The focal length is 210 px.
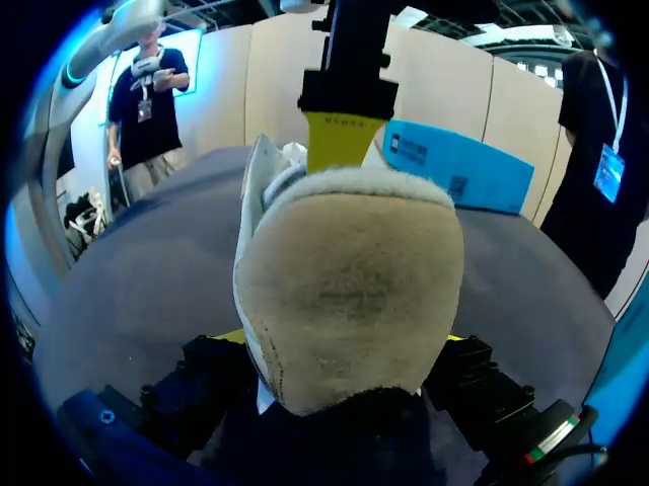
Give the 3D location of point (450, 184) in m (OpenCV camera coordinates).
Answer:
(0.210, -0.120, 0.348)

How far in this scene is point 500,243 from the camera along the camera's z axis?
0.276m

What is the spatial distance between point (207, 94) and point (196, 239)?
2014 millimetres

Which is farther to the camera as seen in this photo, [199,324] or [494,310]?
[494,310]

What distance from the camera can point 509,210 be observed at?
1.319ft

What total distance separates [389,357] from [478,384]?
0.035 meters

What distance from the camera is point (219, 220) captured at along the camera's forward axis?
25.5cm

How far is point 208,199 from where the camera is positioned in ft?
1.006

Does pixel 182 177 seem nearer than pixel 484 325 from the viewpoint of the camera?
No

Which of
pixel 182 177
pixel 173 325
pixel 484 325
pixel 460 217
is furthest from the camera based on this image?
pixel 182 177

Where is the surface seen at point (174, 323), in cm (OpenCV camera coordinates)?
(-13.0, 5.9, 12.5)

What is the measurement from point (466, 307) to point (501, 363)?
6.6 cm

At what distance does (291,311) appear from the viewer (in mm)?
53

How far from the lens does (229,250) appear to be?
0.206 meters

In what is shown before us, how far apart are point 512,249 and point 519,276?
0.078 m

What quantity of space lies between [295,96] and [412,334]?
175.6 cm

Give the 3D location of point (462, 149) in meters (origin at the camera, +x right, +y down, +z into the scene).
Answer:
(0.222, -0.178, 0.305)

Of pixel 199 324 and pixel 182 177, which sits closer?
pixel 199 324

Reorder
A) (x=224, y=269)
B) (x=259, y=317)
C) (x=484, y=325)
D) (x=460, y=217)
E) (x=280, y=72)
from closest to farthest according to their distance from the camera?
(x=259, y=317)
(x=484, y=325)
(x=224, y=269)
(x=460, y=217)
(x=280, y=72)

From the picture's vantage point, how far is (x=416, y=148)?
42.6cm

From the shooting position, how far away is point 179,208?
0.281 metres

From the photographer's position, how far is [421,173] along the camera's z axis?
41.8 centimetres

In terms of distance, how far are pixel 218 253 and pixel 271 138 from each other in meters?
1.680
